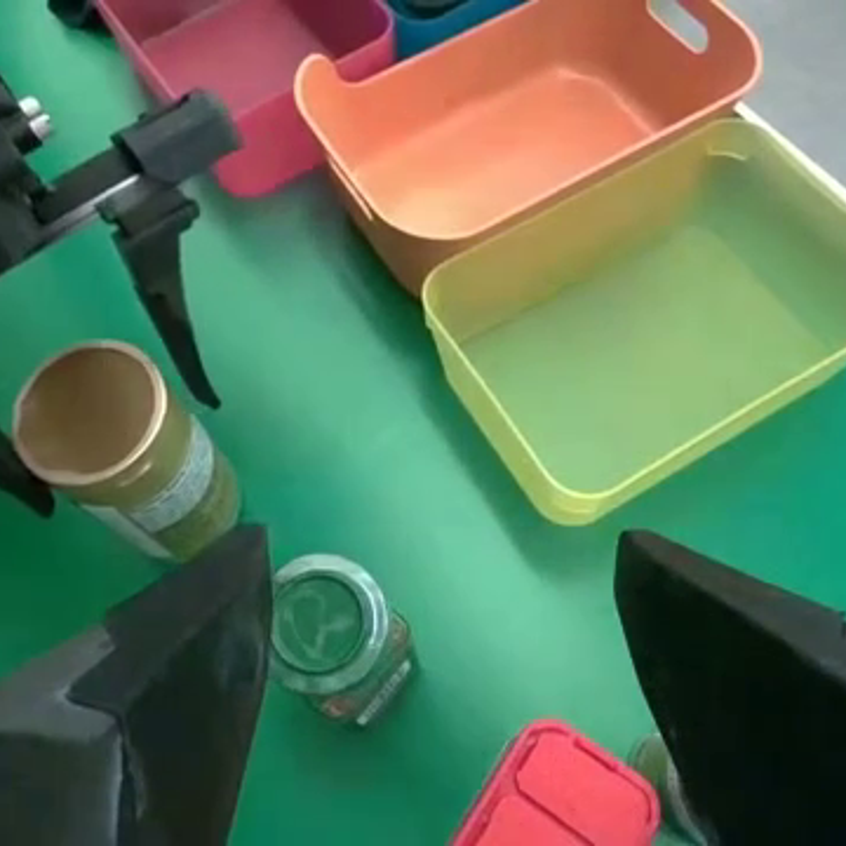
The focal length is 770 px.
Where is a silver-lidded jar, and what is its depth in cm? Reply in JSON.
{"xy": [327, 623], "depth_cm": 23.9}
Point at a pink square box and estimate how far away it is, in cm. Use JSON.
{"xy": [558, 795], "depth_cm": 23.5}
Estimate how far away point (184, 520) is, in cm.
31.8
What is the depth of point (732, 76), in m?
0.372
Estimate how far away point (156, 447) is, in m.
0.274
